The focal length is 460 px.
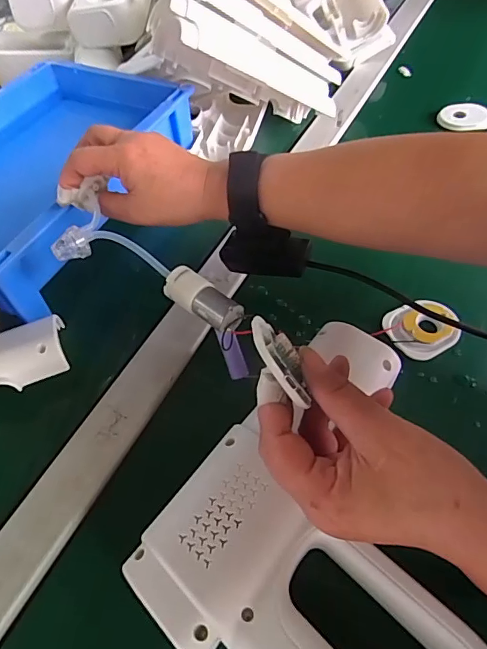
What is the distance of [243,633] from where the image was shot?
0.232 metres

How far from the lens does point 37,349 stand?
34.8cm

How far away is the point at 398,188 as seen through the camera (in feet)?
0.922

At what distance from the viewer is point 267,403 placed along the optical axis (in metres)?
0.241

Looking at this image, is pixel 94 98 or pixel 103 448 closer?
pixel 103 448

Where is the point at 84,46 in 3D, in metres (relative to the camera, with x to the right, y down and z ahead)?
(-0.212, -0.371, 0.583)

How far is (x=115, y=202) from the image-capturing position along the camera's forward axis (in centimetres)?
34.8

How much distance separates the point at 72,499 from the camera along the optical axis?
0.312 m

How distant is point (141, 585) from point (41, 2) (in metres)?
0.666

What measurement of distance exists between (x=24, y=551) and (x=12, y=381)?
11.9 cm

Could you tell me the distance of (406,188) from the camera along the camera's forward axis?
0.280 m

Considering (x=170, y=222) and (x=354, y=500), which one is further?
(x=170, y=222)

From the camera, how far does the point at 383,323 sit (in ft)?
1.256

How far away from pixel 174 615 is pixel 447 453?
15.2 centimetres

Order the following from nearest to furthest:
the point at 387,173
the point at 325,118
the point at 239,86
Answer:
the point at 387,173
the point at 239,86
the point at 325,118

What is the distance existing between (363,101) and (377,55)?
0.094 metres

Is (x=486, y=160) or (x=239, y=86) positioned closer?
(x=486, y=160)

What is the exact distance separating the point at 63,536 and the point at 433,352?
296mm

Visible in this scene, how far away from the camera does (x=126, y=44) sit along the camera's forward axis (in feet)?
1.931

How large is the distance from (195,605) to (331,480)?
9.2cm

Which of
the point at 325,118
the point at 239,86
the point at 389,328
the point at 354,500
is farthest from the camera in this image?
the point at 325,118

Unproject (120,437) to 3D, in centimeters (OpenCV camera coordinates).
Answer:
(-9.0, 8.2, 33.6)

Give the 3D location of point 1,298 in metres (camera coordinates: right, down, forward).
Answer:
(-0.192, -0.020, 0.356)
